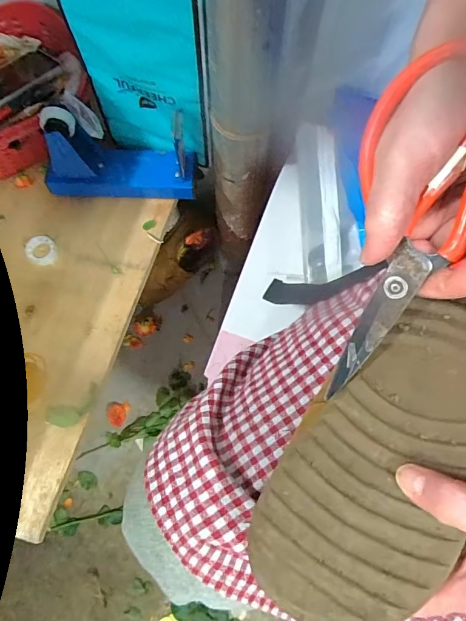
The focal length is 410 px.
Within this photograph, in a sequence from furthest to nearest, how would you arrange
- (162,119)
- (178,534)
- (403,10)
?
(162,119) → (403,10) → (178,534)

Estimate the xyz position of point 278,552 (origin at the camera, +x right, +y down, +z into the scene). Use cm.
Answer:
(2.4, 13.1, 22.4)

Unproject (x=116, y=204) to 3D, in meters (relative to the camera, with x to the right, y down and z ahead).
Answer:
(-0.165, -0.151, 0.590)

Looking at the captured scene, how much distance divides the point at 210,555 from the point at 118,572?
0.542 metres

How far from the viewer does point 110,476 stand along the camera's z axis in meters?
0.772

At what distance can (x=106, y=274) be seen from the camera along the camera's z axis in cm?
55.2

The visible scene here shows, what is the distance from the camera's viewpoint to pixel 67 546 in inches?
29.13

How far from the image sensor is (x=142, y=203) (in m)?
0.592

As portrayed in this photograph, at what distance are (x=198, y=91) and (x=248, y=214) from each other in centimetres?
22.8

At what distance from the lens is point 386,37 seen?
1.474ft

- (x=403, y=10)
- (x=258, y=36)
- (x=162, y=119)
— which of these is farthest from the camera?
(x=162, y=119)

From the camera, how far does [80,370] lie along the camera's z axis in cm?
52.1

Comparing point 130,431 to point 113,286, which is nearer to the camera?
point 113,286

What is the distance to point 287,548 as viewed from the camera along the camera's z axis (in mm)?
222

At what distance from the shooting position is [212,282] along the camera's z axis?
2.925ft

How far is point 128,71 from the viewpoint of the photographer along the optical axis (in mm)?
469

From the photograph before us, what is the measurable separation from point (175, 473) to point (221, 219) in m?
0.484

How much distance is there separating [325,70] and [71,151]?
1.066 feet

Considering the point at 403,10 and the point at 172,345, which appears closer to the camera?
the point at 403,10

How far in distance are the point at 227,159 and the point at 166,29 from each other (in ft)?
0.554

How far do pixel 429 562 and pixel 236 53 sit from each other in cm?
42.5

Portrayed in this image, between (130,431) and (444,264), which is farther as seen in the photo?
(130,431)

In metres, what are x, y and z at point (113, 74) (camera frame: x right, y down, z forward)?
(-0.138, -0.274, 0.481)
